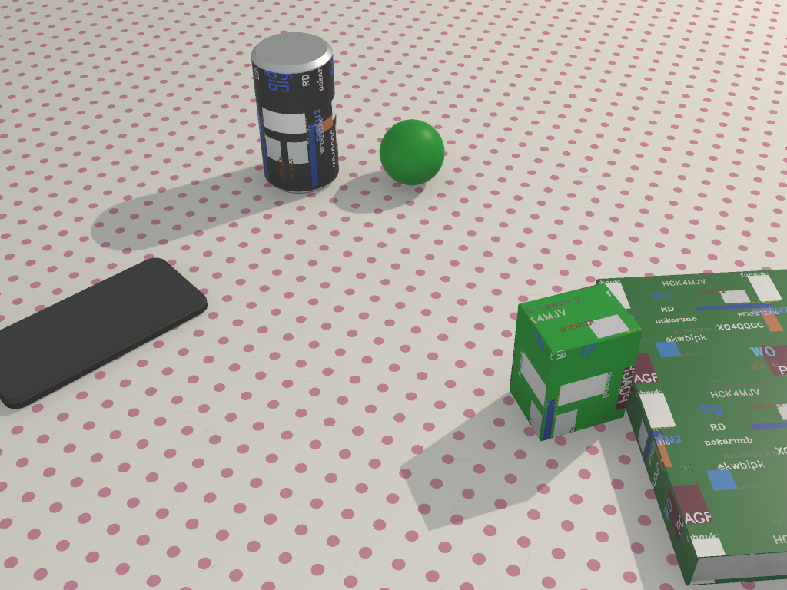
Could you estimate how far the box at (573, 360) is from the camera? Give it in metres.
0.581
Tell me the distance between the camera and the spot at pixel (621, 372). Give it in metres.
0.605
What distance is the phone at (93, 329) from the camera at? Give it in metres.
0.694
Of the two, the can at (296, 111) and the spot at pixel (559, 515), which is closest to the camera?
spot at pixel (559, 515)
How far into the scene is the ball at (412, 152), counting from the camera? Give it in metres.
0.803
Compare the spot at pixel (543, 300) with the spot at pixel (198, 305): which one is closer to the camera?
spot at pixel (543, 300)
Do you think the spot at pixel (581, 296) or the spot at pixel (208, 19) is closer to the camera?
spot at pixel (581, 296)
